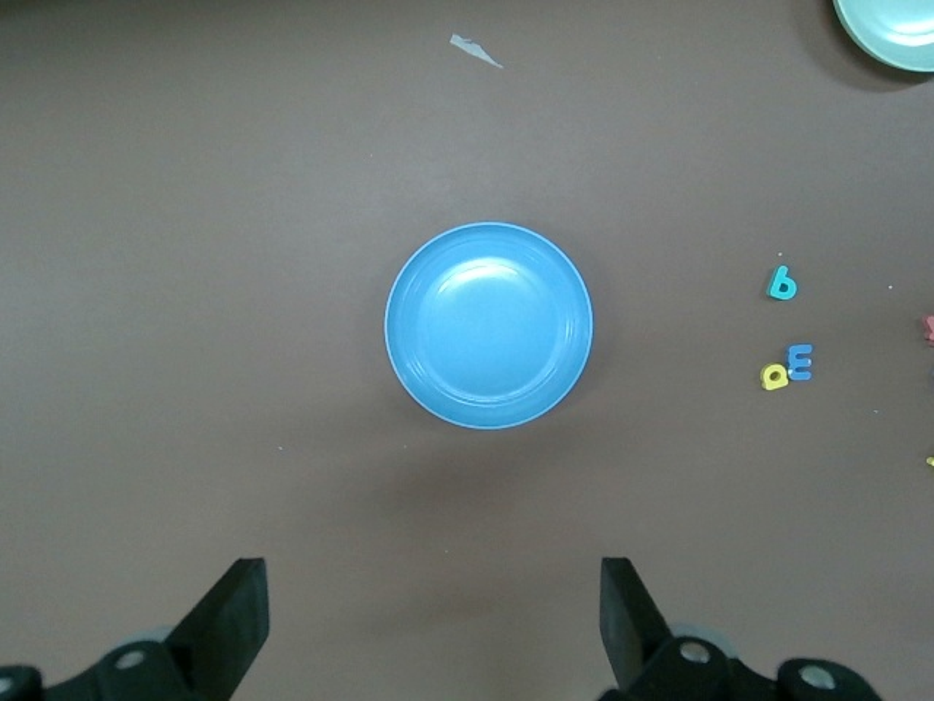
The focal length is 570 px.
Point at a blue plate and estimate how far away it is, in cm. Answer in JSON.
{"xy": [489, 326], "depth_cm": 55.6}
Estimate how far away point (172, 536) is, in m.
0.58
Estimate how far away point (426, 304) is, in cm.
55.0
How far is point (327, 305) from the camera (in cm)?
55.3
